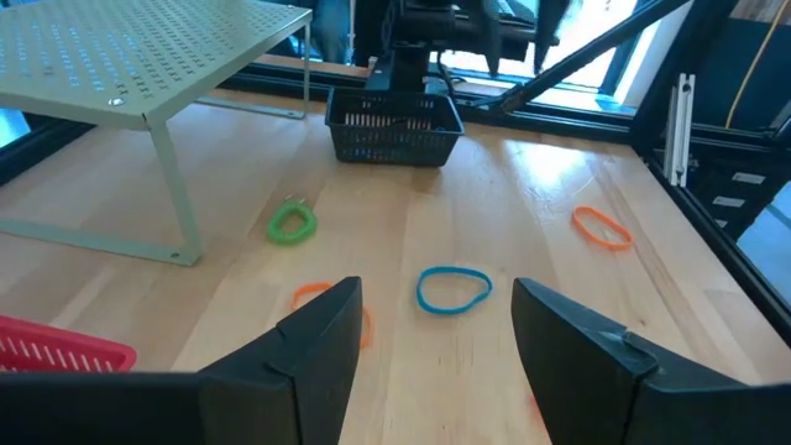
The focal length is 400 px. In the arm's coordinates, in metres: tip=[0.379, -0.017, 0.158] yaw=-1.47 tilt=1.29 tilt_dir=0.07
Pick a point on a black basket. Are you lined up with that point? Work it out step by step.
Black basket: pixel (393, 127)
Where the gripper would land if lowered straight down: below the picture
Gap right in the picture ≈ -0.007 m
Gap up in the picture ≈ 0.342 m
Picture right, in the arm's axes = (cos(yaw), sin(yaw)) = (cos(-1.47), sin(-1.47)) = (0.101, -0.995)
Picture up, in the arm's axes = (-sin(yaw), cos(yaw)) = (0.995, 0.101)
Move = gap right × picture right + gap up × picture up = -0.007 × (0.101, -0.995) + 0.342 × (0.995, 0.101) = (0.340, 0.042) m
New position = tip + move = (0.379, -0.017) + (0.340, 0.042) = (0.719, 0.025) m
Length of the move = √(0.340² + 0.042²) = 0.343 m
Lined up (within 0.02 m)? 0.343 ≥ 0.02, so no
